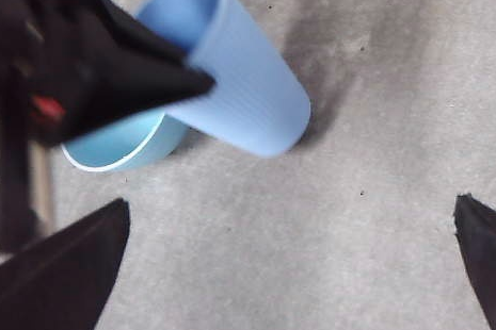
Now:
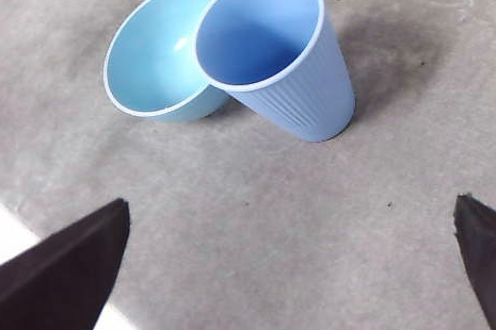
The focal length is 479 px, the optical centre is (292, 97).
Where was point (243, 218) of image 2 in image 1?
[229, 244]
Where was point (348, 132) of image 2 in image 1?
[308, 133]
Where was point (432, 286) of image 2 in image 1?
[419, 262]
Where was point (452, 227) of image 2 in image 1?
[424, 199]
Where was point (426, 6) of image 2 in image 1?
out of view
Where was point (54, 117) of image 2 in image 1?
hidden
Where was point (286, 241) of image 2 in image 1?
[273, 255]
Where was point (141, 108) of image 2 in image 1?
[103, 162]
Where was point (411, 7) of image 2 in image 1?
out of view
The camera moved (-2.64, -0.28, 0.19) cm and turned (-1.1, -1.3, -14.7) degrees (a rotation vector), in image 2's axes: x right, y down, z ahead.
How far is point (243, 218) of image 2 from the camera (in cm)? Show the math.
Same point in image 1: (229, 244)
Lens distortion: small
Without the rotation = (229, 244) rotated by (1.1, 1.3, 14.7) degrees = (206, 214)
Disparity in x = 206 − 243 = -37 px
Pixels from centre = 206 − 292 = -86 px
Depth = (focal length × move right − pixels from centre × move ahead) / disparity = (479 × (-2.64) − (-86) × 0.19) / (-37) = (-1264.56 − (-16.34)) / (-37) = -1248.22 / (-37) = 33.7 cm
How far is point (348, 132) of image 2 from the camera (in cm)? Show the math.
Same point in image 1: (308, 133)
Lens distortion: small
Without the rotation = (308, 133) rotated by (1.1, 1.3, 14.7) degrees = (310, 128)
Disparity in x = 310 − 348 = -38 px
Pixels from centre = 310 − 292 = 18 px
Depth = (focal length × move right − pixels from centre × move ahead) / disparity = (479 × (-2.64) − 18 × 0.19) / (-38) = (-1264.56 − 3.42) / (-38) = -1267.98 / (-38) = 33.4 cm
